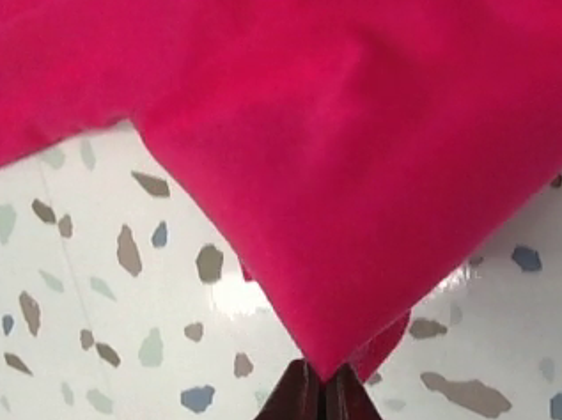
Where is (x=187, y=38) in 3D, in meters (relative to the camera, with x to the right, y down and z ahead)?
(-0.031, -0.057, 0.243)

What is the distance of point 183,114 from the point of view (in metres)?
0.247

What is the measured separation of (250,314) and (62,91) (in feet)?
0.359

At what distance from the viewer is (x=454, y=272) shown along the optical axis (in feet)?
0.725

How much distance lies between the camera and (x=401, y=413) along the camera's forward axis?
24.1cm

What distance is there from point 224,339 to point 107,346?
6.4 centimetres

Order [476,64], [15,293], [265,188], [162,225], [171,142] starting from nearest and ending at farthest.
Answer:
[476,64]
[265,188]
[171,142]
[162,225]
[15,293]

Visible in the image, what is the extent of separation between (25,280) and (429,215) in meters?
0.201

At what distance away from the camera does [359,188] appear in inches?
8.32

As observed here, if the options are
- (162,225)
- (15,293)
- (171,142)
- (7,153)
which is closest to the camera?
(171,142)

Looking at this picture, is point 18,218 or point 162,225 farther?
point 18,218

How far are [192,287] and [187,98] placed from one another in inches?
2.92

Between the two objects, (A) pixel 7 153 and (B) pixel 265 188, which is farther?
(A) pixel 7 153

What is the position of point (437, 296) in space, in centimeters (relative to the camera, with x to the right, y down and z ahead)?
(5.1, 2.9, 22.6)

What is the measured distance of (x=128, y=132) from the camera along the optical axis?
0.274 meters

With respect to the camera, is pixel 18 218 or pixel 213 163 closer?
pixel 213 163

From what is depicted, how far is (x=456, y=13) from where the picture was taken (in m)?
0.201

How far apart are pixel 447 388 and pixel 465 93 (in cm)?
9.9

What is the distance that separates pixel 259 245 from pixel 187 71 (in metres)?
0.067

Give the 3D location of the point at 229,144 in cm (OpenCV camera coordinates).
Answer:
(-1.7, -2.1, 23.5)

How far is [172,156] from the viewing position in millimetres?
252

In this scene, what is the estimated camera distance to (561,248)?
0.665 feet

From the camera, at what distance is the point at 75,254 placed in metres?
0.303
